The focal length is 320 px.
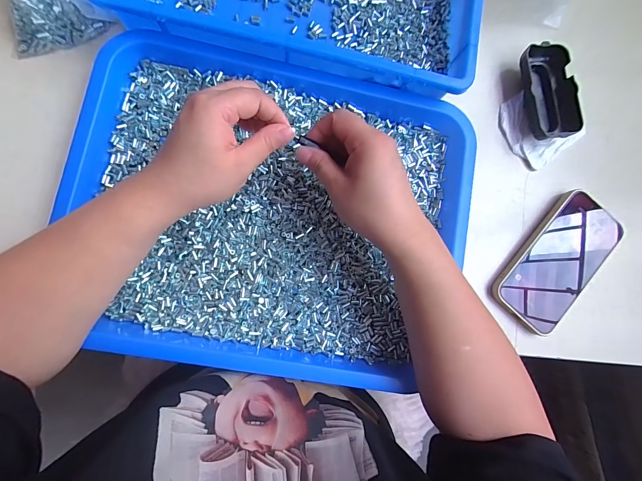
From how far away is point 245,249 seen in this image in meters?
0.301

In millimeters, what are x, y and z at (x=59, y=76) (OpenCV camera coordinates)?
(-268, -168, 324)

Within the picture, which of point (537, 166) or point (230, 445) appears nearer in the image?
point (230, 445)

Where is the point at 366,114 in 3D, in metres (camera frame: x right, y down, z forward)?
(0.050, -0.139, 0.348)

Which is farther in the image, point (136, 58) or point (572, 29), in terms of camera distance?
point (572, 29)

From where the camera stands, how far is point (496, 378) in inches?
9.94

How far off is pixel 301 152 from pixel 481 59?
0.296m

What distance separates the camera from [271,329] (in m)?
0.309

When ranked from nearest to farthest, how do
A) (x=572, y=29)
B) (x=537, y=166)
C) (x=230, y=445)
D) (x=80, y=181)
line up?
1. (x=230, y=445)
2. (x=80, y=181)
3. (x=537, y=166)
4. (x=572, y=29)

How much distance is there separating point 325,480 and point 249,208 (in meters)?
0.231

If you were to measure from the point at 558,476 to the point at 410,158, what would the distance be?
30.0 cm

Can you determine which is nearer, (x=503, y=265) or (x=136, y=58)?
(x=136, y=58)

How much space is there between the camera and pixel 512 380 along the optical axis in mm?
258

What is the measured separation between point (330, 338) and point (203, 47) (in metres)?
0.325

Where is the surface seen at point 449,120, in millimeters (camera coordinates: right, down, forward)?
(141, -133, 349)

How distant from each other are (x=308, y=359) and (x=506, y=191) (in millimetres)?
301

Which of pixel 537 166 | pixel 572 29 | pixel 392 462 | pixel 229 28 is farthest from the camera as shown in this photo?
pixel 572 29

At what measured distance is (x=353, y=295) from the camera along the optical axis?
0.326m

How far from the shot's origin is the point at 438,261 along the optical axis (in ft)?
0.801

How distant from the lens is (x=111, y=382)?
457 millimetres

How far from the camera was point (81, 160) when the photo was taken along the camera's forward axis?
288 millimetres

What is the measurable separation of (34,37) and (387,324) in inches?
17.92

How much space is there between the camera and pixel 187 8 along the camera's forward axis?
0.340 m
